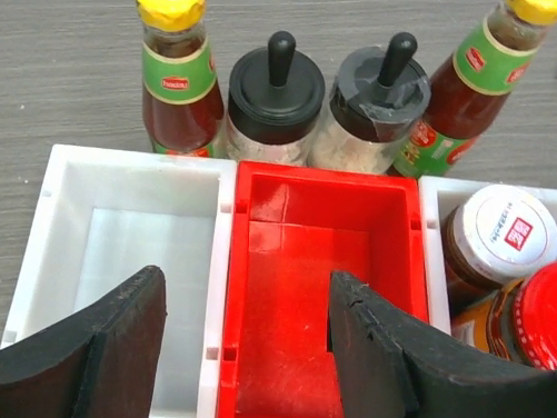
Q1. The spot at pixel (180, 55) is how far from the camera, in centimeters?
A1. 24.2 cm.

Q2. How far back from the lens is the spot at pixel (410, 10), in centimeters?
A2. 49.4 cm.

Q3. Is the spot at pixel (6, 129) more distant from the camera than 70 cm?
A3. No.

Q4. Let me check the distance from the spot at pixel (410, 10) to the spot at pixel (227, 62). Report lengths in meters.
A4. 0.198 m.

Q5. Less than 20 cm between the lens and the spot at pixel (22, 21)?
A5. No.

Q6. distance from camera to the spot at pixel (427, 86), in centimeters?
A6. 31.8 cm.

